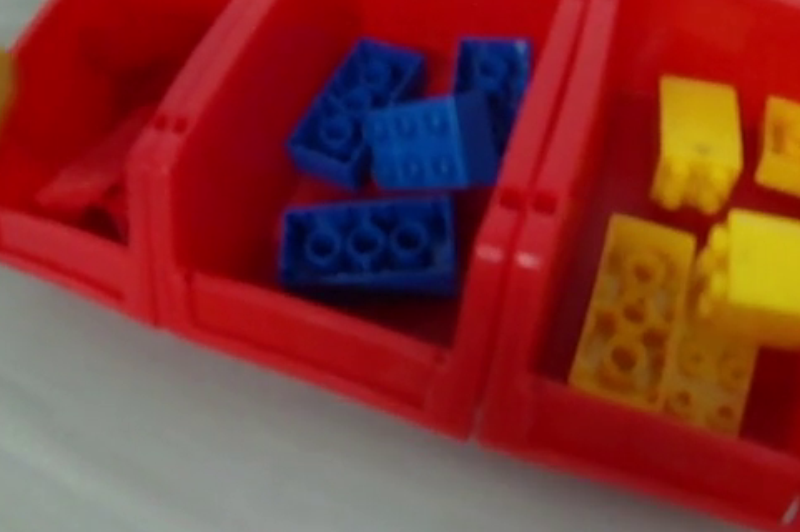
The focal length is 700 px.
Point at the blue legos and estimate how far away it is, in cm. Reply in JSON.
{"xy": [418, 145], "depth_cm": 24.8}
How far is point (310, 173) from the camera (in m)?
0.293
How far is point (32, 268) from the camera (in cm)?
27.3
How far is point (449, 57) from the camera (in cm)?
29.8
